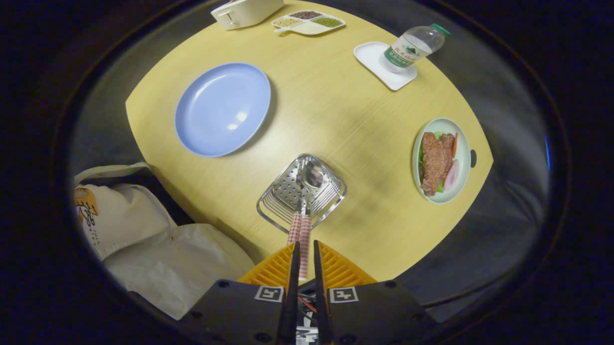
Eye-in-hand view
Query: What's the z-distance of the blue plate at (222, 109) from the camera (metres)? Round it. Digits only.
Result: 0.27
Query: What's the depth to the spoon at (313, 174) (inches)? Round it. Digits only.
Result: 11
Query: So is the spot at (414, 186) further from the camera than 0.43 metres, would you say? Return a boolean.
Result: false
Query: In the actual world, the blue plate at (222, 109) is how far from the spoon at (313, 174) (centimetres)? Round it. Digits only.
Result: 23
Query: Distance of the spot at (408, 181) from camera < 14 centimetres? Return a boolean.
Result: false
